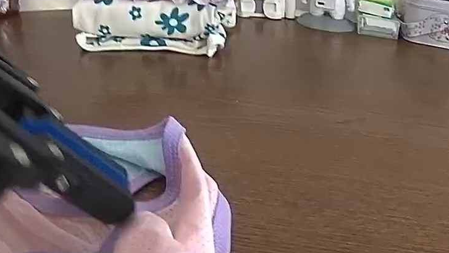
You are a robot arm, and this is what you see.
How far should the jaws open to grab the garment at (107, 24)? -> around 5.3 centimeters
the depth at the garment at (107, 24)? -> around 49.4 centimeters
